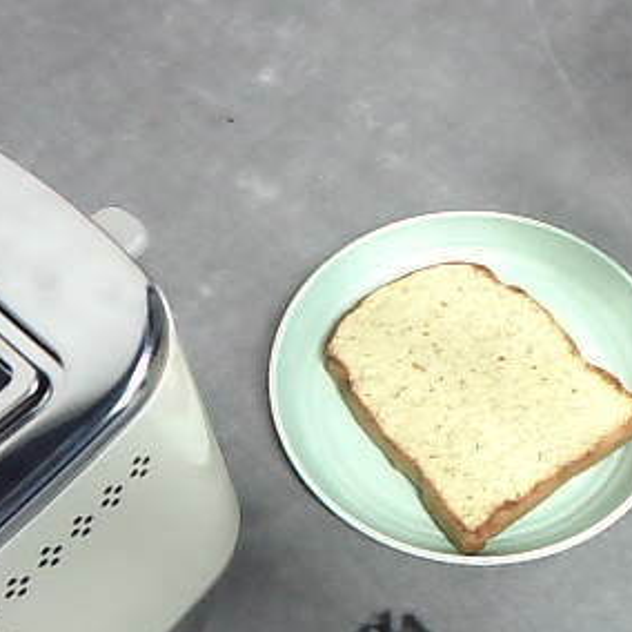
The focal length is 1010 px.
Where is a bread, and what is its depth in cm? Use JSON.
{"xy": [457, 370], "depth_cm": 50.5}
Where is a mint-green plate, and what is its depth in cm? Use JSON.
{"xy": [581, 285], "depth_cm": 53.9}
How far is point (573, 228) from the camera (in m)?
0.560
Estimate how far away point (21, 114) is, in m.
0.602
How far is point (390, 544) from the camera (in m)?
0.465
